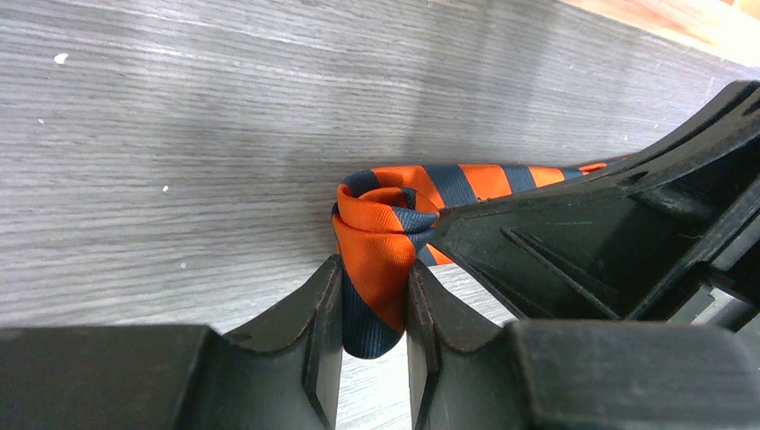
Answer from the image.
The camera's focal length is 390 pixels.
how far r the fingers from the orange-and-navy striped fabric necktie 3.4 centimetres
